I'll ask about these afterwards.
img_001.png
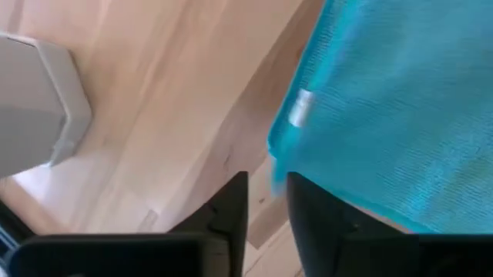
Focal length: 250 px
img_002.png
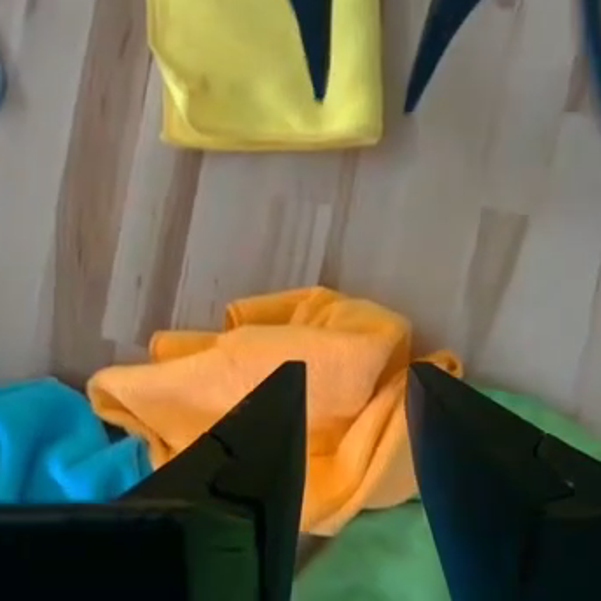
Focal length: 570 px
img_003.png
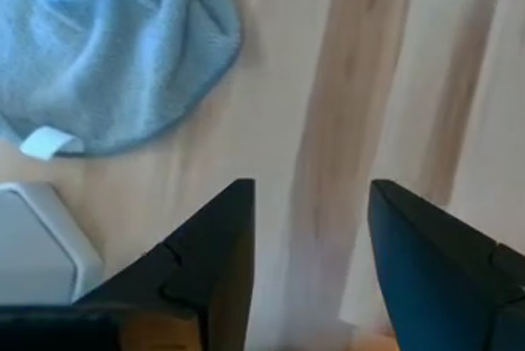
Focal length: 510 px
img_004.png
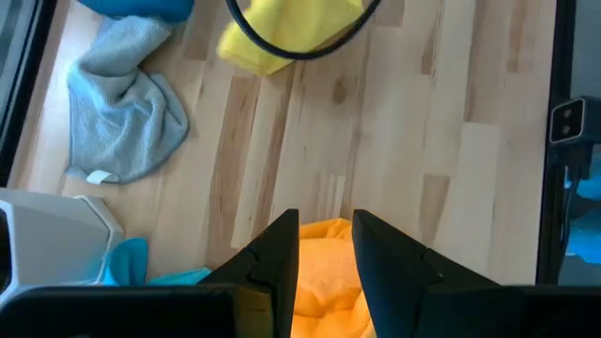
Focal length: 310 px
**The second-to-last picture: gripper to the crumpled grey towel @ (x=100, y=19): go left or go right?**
left

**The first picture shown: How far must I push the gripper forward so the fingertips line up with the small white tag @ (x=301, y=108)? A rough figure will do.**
0.07 meters

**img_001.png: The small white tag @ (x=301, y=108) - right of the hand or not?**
yes

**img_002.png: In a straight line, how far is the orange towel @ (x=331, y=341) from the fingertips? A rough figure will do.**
0.19 meters

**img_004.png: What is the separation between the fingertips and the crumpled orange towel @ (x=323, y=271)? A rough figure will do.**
0.23 meters

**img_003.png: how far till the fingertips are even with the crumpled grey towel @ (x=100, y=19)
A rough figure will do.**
0.21 meters

